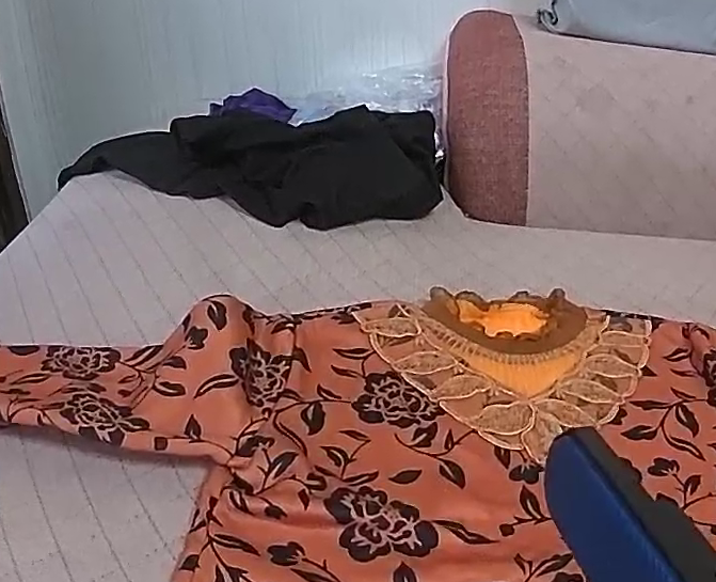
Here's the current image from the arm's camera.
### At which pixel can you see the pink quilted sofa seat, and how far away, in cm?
(53, 471), 46.6 centimeters

